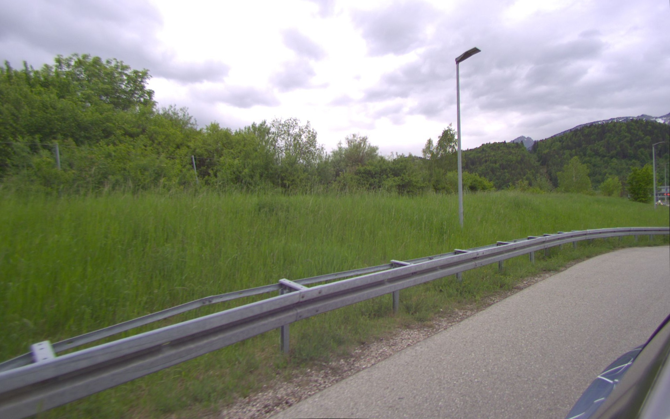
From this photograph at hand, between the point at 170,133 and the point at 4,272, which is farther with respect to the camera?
the point at 170,133

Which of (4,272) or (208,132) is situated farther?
(208,132)

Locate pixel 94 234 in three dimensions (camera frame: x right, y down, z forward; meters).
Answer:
(-3.53, 0.42, 5.18)

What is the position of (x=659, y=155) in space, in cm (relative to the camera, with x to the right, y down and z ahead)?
(2862, -420, 3016)

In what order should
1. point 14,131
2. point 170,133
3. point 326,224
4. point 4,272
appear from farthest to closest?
point 170,133 > point 14,131 > point 326,224 > point 4,272

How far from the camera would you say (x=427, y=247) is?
8088 mm

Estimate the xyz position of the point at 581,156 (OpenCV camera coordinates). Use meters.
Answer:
(46.38, -8.76, 63.97)

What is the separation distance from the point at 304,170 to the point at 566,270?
35.5 ft

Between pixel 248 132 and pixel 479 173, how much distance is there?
22.2 meters

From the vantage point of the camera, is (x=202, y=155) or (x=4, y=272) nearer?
(x=4, y=272)

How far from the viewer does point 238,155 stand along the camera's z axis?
14088 mm

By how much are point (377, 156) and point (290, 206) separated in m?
14.1

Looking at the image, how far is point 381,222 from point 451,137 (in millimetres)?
45382

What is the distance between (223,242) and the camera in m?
5.85

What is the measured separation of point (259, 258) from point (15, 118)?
522 inches

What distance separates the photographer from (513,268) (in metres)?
8.26

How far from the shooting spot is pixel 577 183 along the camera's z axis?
64295mm

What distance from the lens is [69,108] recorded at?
507 inches

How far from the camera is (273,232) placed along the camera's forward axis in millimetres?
7350

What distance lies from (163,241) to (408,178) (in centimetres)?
1624

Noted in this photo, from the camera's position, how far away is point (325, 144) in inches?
746

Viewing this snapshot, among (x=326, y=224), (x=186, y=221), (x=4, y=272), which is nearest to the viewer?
(x=4, y=272)

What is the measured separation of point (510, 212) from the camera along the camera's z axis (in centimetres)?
1549
